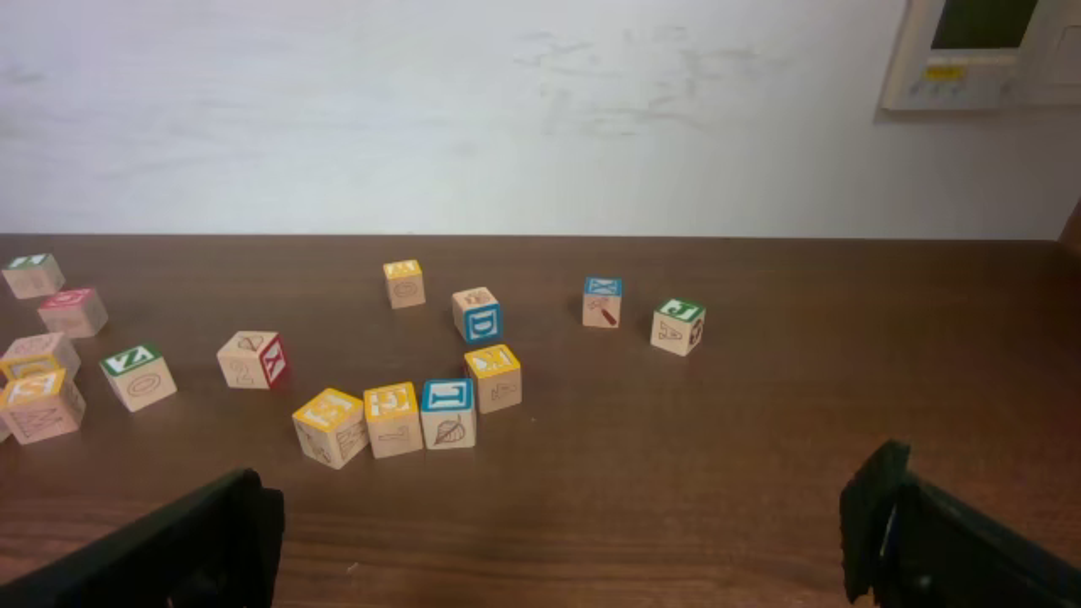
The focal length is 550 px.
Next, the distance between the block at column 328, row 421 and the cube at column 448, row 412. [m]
about 0.069 metres

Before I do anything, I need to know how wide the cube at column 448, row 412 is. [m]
about 0.032 metres

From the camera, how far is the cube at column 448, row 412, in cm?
about 32.4 centimetres

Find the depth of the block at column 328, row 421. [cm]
about 31.7 centimetres

